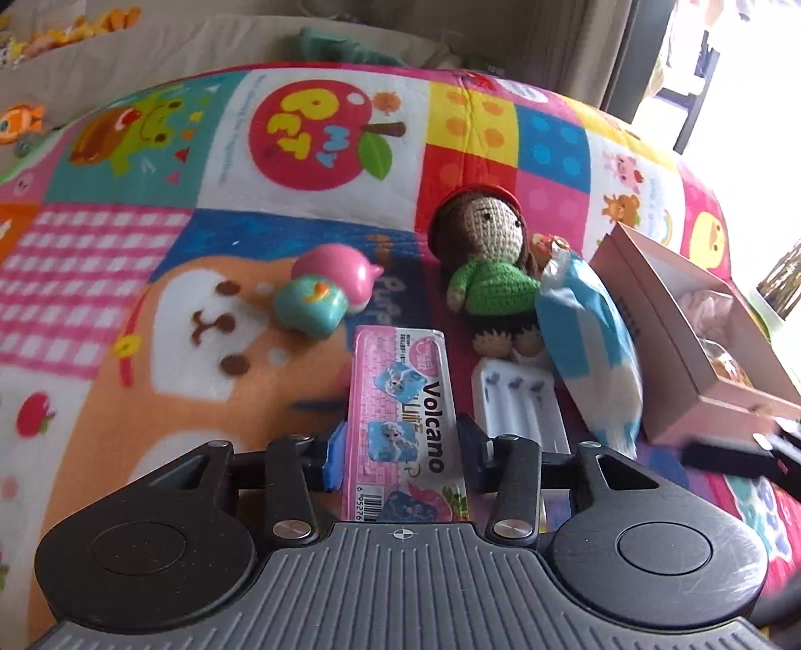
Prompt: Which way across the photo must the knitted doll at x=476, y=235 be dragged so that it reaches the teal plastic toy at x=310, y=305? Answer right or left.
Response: left

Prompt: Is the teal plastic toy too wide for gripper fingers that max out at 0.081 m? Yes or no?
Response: no

